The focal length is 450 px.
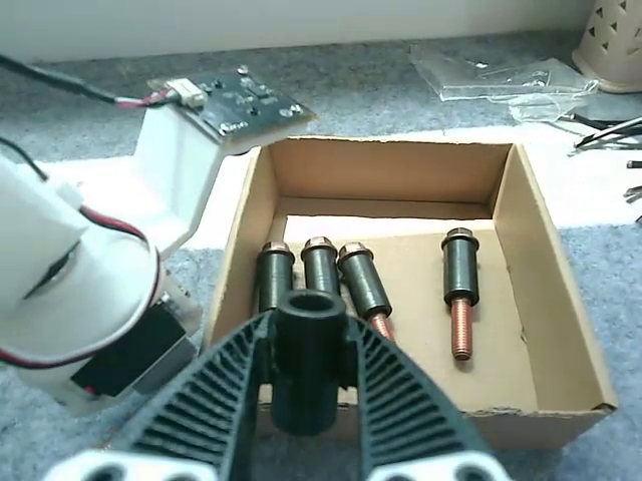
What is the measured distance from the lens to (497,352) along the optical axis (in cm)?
22.7

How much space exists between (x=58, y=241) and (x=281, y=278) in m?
0.13

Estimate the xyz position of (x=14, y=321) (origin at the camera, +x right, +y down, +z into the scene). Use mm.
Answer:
(-83, 21, 118)

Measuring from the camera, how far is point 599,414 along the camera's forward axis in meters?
0.17

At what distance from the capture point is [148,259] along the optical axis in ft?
0.46

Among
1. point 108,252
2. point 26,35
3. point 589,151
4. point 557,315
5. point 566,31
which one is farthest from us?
point 566,31

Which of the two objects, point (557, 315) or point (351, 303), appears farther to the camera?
point (351, 303)

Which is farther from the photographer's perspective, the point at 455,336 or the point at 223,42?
the point at 223,42

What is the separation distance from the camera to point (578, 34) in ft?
1.46

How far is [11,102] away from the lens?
1.221 feet

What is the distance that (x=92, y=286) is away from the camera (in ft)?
0.42

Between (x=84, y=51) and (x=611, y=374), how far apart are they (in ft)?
1.55

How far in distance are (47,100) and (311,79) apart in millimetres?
219

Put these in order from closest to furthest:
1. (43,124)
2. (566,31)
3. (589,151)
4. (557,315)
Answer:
1. (557,315)
2. (589,151)
3. (43,124)
4. (566,31)

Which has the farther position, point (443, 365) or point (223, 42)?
point (223, 42)

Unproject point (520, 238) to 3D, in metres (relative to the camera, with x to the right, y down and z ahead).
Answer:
(0.101, -0.001, 0.246)

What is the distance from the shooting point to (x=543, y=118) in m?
0.34

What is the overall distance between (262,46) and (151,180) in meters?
0.32

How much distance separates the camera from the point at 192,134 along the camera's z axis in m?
0.14

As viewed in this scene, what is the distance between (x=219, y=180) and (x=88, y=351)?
7.84 inches

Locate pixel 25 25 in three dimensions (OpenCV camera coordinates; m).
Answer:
(-0.266, -0.187, 0.390)

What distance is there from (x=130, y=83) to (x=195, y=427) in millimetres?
380

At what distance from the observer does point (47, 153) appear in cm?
32.9
